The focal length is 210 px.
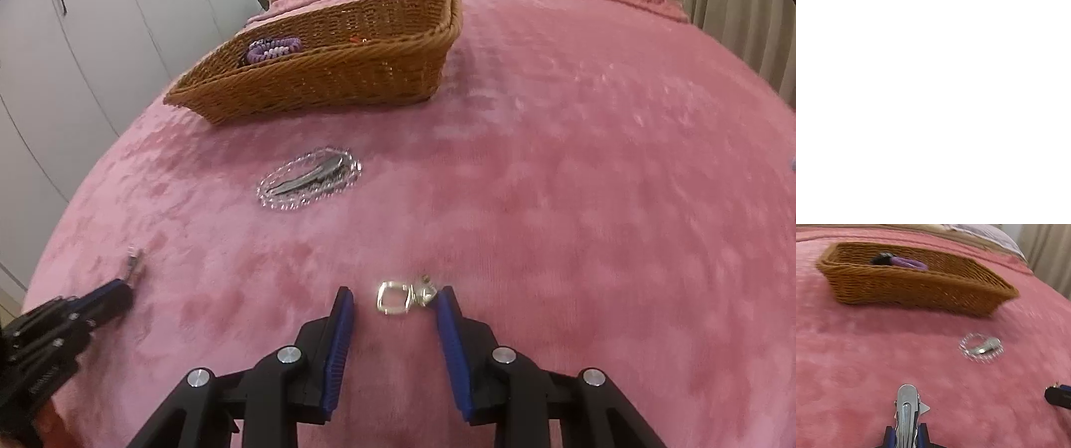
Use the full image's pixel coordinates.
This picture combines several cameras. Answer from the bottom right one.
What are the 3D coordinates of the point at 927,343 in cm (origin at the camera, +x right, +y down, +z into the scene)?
(-0.6, 0.8, 21.4)

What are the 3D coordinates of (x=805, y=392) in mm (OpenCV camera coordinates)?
(-93, 37, 123)

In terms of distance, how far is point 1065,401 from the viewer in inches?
6.62

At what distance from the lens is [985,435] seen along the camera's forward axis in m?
0.137

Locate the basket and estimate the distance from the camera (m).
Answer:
(914, 283), 0.244 m

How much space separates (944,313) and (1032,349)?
0.465 ft

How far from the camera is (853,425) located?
0.114 m

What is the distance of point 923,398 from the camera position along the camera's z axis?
5.94 inches

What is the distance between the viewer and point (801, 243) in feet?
2.183

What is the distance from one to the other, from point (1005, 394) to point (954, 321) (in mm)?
126

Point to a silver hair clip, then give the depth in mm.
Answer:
(906,423), 115 mm

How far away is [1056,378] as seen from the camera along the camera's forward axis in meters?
0.239

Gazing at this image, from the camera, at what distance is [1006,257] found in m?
1.361

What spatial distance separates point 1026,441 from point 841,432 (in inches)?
5.62

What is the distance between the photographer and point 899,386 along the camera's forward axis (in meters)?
0.155

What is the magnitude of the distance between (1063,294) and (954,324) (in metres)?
1.972

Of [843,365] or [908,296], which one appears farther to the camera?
[908,296]

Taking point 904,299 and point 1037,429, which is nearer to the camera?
point 1037,429

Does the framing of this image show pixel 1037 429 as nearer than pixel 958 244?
Yes
